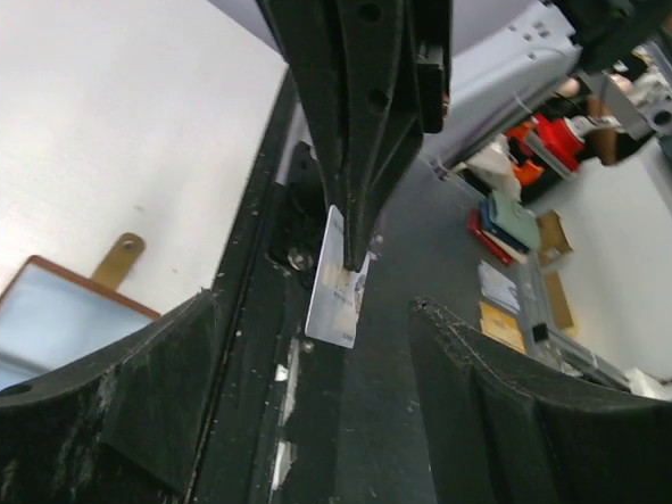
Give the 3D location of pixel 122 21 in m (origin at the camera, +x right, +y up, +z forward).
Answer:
(-0.246, 0.266, 0.504)

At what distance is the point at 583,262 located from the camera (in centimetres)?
250.7

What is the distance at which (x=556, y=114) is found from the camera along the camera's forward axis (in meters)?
1.296

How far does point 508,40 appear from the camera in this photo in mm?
419

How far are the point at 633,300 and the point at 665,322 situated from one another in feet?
0.593

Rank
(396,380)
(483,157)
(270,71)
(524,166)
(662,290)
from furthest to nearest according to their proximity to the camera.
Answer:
(662,290), (524,166), (483,157), (270,71), (396,380)

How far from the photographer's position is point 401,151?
0.222m

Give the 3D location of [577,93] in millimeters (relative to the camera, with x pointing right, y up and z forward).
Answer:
(422, 277, 776)

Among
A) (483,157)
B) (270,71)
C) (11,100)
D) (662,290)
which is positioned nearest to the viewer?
(11,100)

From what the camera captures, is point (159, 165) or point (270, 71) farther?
point (270, 71)

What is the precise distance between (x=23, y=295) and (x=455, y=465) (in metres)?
0.305

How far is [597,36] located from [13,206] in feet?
1.681

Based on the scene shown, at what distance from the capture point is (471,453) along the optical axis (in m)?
0.093

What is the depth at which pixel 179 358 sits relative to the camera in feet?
0.397

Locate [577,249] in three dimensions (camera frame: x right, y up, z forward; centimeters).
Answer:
(140.6, 1.4, 259.4)

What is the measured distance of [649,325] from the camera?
2066mm

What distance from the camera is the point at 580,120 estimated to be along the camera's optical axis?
4.211 feet

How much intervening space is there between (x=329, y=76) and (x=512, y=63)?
0.313 metres

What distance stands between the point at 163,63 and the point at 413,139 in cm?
41.0

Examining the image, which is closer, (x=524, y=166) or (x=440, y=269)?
(x=440, y=269)

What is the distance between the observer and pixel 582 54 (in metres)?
0.410

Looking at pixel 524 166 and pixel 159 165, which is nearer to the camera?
pixel 159 165

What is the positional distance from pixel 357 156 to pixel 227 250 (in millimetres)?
285
